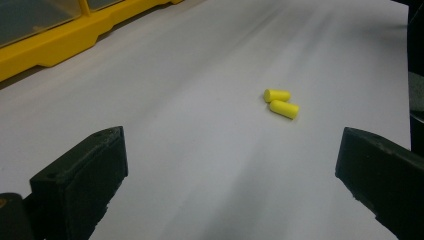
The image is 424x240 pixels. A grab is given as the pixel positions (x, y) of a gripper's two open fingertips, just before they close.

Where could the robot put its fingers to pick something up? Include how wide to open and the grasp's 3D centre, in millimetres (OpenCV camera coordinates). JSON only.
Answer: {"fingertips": [[256, 108], [301, 107]], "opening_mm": 46, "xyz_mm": [63, -12, 203]}

